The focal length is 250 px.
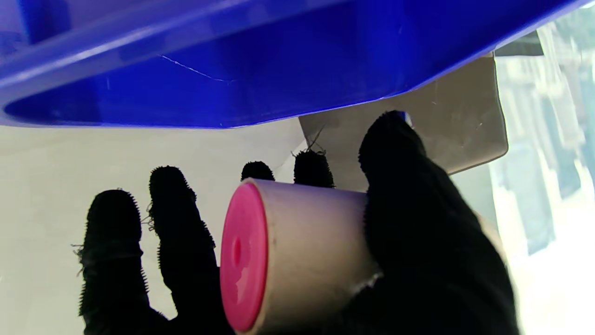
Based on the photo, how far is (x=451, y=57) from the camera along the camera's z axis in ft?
0.431

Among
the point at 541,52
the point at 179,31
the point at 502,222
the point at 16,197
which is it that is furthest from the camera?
the point at 541,52

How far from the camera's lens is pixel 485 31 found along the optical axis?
103 millimetres

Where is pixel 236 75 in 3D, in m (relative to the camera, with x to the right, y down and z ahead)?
(-0.056, -0.102, 0.269)

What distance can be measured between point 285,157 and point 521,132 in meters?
0.434

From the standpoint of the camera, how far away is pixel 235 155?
280mm

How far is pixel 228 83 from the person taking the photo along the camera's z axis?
0.265 meters

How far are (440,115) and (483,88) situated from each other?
11.3cm

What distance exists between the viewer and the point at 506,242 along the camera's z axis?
404 mm

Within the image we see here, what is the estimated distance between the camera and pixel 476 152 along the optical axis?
1.292ft

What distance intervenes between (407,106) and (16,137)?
0.432 m

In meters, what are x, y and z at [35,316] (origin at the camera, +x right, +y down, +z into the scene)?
(-0.226, 0.128, 0.219)

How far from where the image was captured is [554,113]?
49.0cm

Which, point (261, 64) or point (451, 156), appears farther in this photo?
point (451, 156)

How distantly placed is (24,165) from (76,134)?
0.049 m

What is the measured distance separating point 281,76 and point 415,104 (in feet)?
0.685

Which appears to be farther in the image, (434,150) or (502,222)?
(502,222)

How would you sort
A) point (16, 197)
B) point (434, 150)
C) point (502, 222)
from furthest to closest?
point (502, 222)
point (434, 150)
point (16, 197)

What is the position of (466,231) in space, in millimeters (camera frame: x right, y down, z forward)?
(38, 13, 55)

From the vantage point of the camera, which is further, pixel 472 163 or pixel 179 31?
pixel 472 163

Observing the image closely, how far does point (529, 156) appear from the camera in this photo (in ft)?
1.435

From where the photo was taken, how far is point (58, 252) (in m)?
0.227

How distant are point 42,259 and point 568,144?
841 mm
